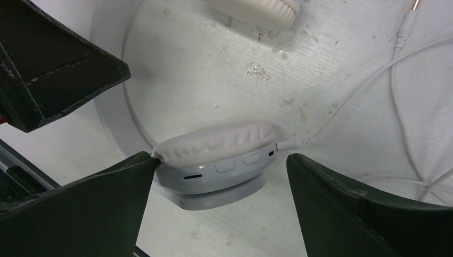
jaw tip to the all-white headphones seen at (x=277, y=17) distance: 0.097 m
